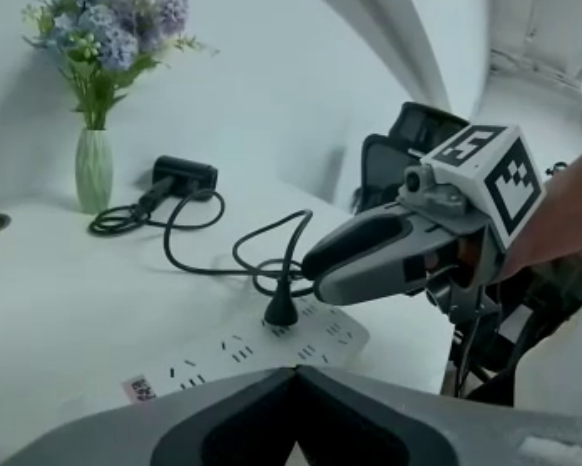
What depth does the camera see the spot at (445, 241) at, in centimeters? 16.1 centimeters
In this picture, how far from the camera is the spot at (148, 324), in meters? 0.210 meters
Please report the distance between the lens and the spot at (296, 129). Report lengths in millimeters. 803 millimeters
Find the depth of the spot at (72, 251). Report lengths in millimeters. 258 millimeters
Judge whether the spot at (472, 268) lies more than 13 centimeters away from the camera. yes
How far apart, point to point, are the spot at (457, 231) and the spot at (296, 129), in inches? 29.1 inches
